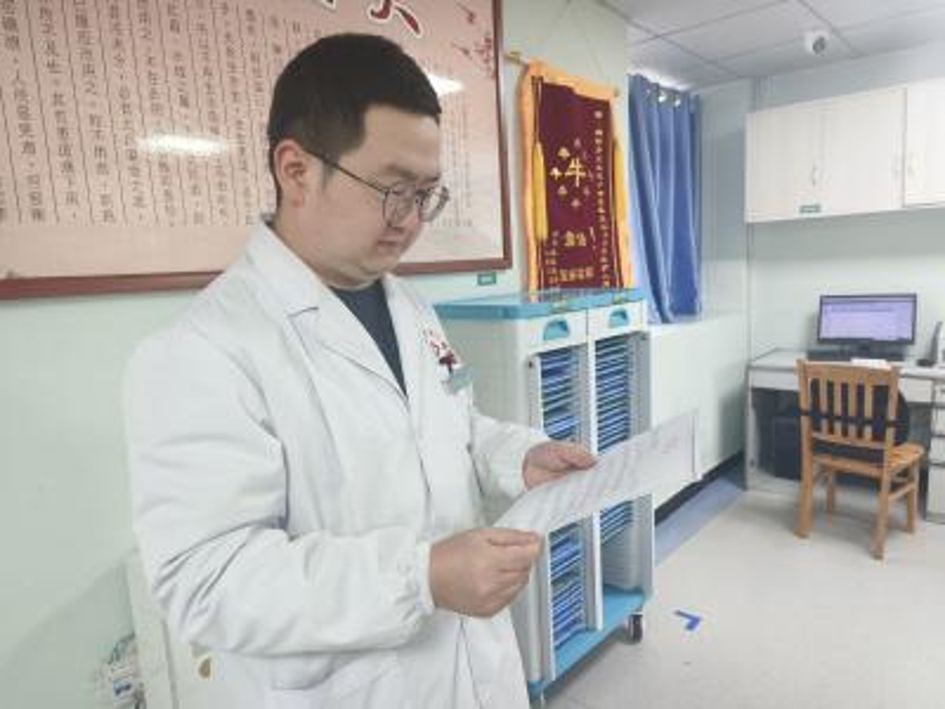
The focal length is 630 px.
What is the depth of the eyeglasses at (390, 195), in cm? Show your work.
Edge pixels: (309, 154), (448, 188)
Actual size ~ 15.7 cm
Size in pixels = sqrt((448 - 309)**2 + (188 - 154)**2) = 143 px
Depth = focal length * actual size / size in pixels = 630 * 15.7 / 143 = 69.2 cm
